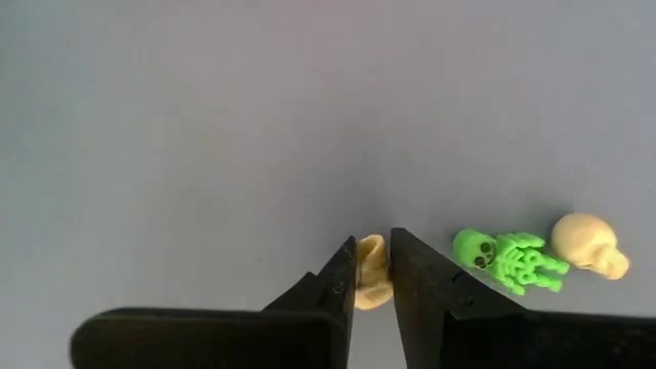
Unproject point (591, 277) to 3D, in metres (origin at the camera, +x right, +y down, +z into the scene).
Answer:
(0.091, 0.031, 0.115)

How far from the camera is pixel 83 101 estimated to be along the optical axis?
10.6cm

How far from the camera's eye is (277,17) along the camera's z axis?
0.103 meters

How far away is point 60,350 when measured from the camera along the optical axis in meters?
0.117

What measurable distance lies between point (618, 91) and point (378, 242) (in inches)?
3.67

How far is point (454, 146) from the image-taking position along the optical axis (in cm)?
10.9

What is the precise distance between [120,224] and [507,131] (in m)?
0.133

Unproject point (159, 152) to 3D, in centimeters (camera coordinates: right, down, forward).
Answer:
(-5.6, -1.2, 10.8)

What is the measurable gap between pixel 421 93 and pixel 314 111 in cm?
3.5

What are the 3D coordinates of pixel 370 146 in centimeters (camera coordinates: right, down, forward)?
(1.3, -1.4, 10.9)

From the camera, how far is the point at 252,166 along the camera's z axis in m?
0.109

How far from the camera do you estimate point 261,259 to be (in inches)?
4.46

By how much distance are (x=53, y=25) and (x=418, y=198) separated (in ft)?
0.423

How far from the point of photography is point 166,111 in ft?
0.350

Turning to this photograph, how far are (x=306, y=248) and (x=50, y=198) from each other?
0.088 meters

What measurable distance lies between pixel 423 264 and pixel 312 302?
30 millimetres

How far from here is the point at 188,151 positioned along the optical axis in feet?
0.356

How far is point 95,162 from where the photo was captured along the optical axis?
109 millimetres
